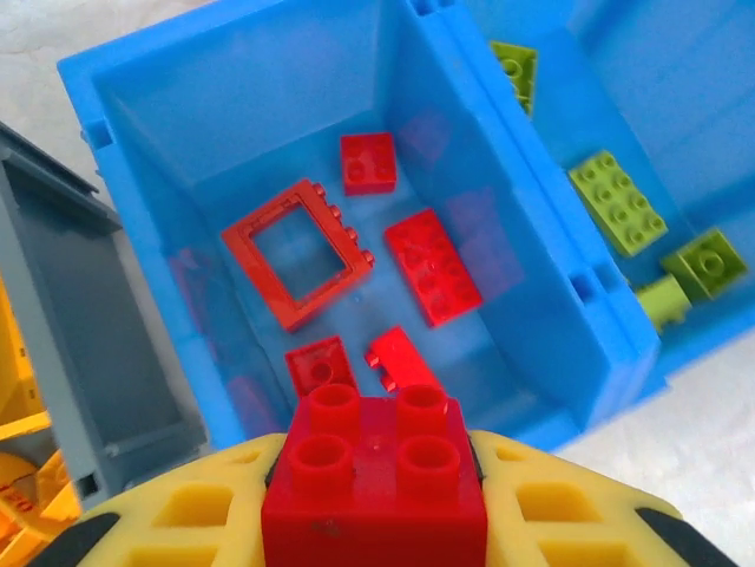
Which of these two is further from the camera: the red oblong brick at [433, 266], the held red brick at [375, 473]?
The red oblong brick.
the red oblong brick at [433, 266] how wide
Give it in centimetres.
3.1 centimetres.
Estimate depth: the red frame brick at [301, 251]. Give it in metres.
0.277 metres.
